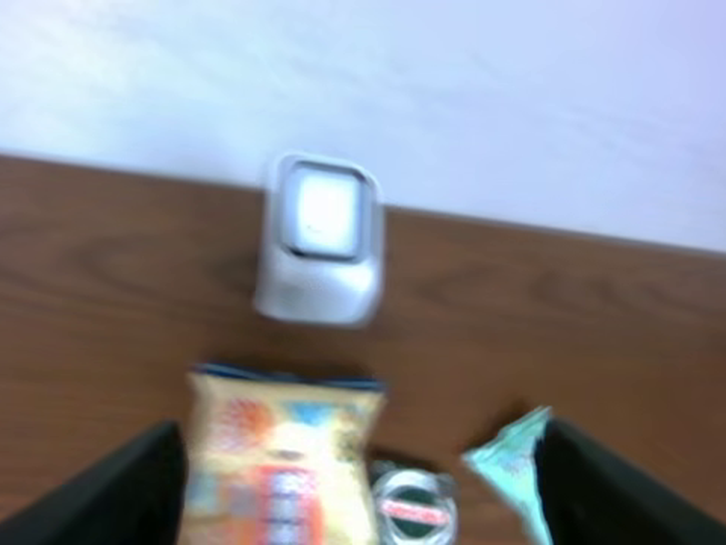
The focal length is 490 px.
**Order the spot at 238,516 and the spot at 460,268 by distance to the camera: which is closest?**
The spot at 238,516

**Under 500 mm from the camera, the spot at 74,338?**
Yes

**Looking at this photo, what's the depth of the spot at 394,374? Roughly is fine.**
422 mm

